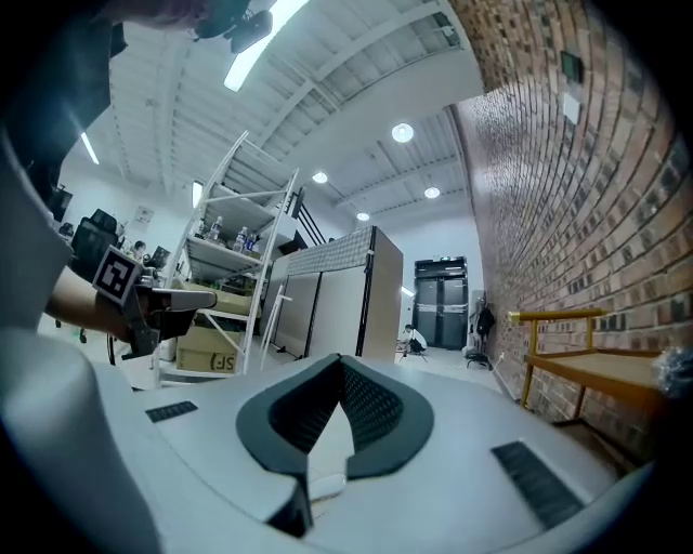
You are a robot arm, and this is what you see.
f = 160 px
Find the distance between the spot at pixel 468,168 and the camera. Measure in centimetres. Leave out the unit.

344.2

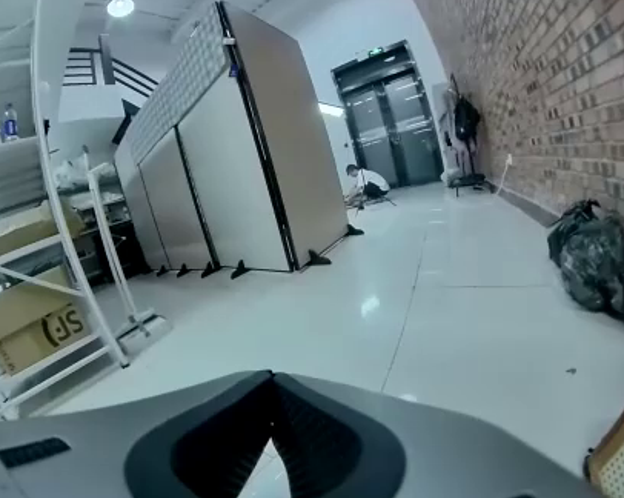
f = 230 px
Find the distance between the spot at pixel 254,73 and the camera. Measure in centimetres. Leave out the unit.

116.8

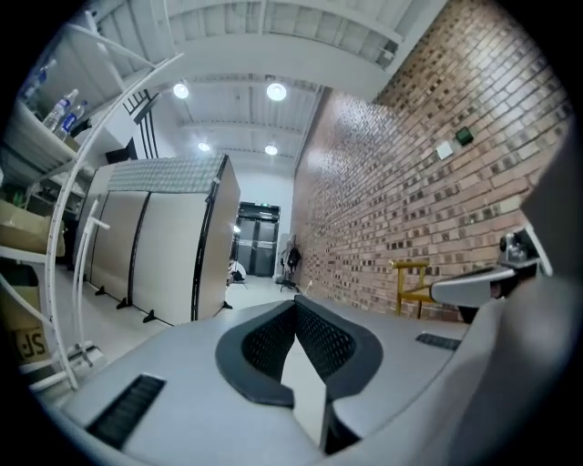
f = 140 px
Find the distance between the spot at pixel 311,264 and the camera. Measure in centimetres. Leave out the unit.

266.1

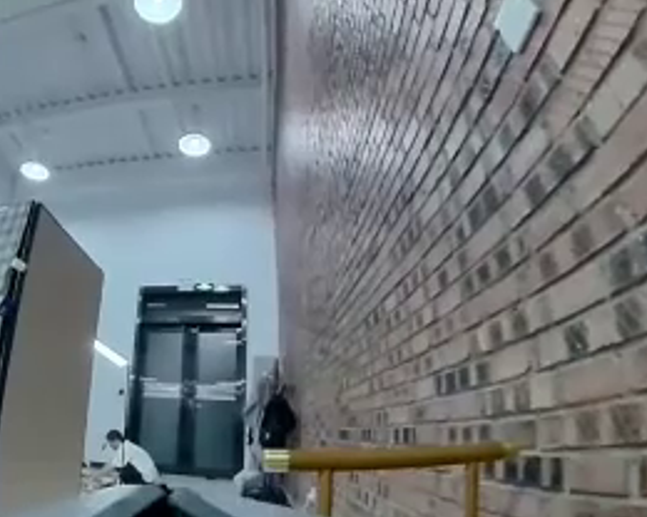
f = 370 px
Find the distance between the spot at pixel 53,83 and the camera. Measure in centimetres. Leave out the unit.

482.8

